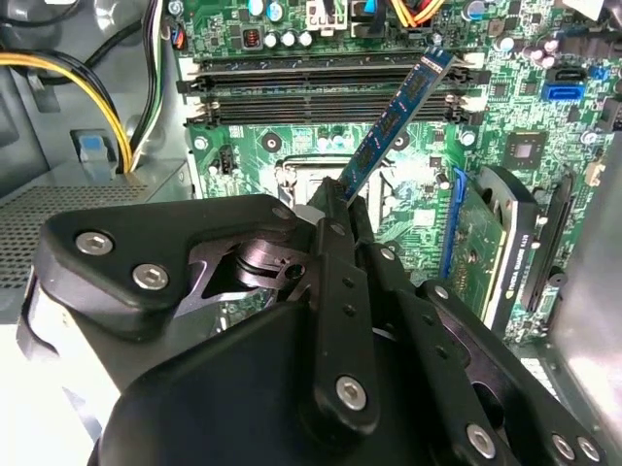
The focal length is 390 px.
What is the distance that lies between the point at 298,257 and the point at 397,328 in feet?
0.12

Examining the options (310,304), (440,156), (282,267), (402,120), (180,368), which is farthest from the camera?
(440,156)

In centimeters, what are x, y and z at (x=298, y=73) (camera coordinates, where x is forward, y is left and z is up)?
(20.1, 0.6, 8.2)

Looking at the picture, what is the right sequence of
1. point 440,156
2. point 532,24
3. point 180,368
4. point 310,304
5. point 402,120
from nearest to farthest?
point 180,368 < point 310,304 < point 402,120 < point 532,24 < point 440,156

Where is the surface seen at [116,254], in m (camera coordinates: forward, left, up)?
(0.073, 0.037, -0.005)

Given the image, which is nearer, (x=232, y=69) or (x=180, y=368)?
(x=180, y=368)

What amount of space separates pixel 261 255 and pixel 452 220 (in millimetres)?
162

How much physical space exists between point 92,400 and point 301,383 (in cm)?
3.8

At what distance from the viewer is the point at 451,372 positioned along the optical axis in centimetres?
8.2

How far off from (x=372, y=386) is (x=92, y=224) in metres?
0.06

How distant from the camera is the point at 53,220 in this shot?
72mm

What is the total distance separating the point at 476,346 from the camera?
0.11 metres

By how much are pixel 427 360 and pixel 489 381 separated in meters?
0.03

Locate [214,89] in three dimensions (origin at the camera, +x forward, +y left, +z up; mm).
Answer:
(213, 53, 78)

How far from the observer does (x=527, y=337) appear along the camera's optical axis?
0.966 feet

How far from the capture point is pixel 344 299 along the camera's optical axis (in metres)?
0.09

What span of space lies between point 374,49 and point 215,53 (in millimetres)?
85

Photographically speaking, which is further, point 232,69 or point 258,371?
point 232,69

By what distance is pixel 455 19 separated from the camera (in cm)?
19.0

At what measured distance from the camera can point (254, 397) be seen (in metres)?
0.06

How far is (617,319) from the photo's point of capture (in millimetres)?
218

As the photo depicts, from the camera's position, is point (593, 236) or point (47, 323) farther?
point (593, 236)

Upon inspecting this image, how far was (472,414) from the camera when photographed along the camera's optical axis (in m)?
0.07
